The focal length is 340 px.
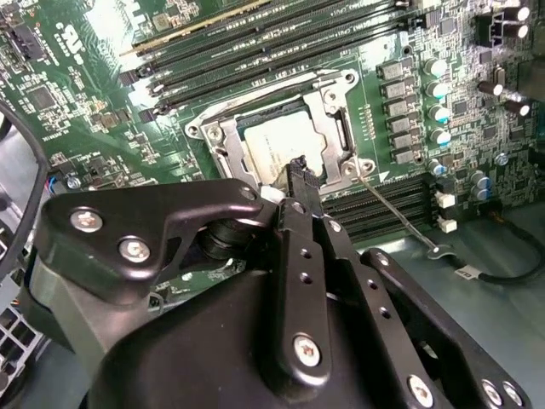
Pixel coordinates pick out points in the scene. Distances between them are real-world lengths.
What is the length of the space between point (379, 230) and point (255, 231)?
0.148 m

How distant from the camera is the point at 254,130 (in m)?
0.192

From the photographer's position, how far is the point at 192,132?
20.1 cm

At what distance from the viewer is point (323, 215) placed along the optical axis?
0.446 ft

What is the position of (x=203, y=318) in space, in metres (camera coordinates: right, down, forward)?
(-0.014, 0.023, 0.067)

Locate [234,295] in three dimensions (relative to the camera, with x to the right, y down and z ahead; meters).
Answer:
(-0.008, 0.021, 0.077)

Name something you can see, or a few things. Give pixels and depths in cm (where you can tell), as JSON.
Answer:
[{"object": "thin wire locking lever", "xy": [392, 207]}, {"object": "cpu cover", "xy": [333, 116], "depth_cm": 19.5}]

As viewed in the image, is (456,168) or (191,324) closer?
(191,324)

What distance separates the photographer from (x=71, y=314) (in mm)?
65

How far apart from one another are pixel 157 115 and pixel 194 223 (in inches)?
4.82

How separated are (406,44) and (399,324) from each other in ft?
0.503

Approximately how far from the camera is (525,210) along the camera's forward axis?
0.225 metres

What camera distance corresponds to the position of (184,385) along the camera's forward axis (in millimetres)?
54

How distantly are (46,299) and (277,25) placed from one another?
0.157 meters

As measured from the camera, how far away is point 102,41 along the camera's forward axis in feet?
0.575

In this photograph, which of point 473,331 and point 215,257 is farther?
point 473,331

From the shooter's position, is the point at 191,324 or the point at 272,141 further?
the point at 272,141

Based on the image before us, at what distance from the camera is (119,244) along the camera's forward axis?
69 millimetres
